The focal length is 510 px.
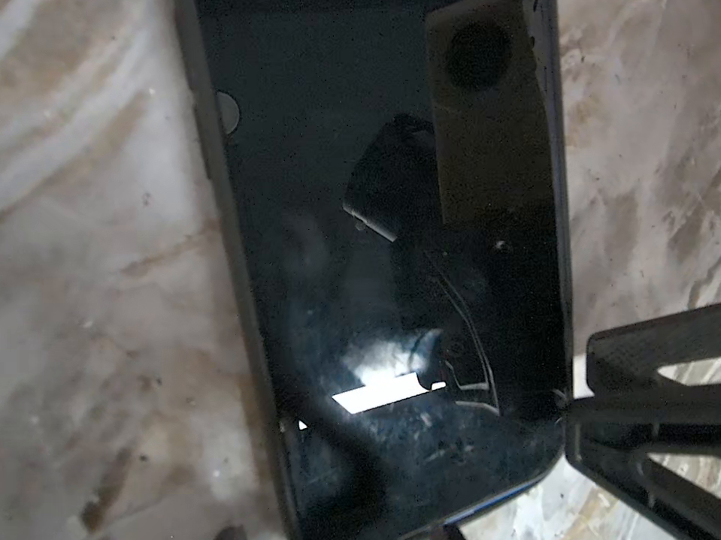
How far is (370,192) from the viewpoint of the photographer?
0.336 ft

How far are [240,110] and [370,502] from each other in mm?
80

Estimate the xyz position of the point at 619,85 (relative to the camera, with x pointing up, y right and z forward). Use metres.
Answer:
(0.044, 0.066, 0.133)

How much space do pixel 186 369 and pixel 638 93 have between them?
129mm

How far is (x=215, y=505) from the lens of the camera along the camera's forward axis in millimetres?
101

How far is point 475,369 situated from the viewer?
0.386 feet

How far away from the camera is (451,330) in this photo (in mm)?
114

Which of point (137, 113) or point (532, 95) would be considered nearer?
point (137, 113)

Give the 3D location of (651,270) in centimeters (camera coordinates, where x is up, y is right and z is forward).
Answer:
(0.0, 8.3, 14.8)

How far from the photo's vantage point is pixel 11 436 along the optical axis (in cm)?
8.4

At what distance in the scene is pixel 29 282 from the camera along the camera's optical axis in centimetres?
8.2

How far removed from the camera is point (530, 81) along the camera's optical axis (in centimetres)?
11.6

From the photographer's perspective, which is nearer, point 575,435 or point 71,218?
point 71,218

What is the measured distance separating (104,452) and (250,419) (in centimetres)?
2.7

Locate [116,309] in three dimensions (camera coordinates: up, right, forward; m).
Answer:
(-0.007, -0.043, 0.088)

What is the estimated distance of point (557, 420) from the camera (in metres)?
0.130

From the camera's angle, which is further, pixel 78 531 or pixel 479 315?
pixel 479 315

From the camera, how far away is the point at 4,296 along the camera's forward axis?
8.1 cm

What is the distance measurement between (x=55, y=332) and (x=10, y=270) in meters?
0.012

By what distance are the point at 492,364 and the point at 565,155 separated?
0.051m

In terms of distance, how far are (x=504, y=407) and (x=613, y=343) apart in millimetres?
30
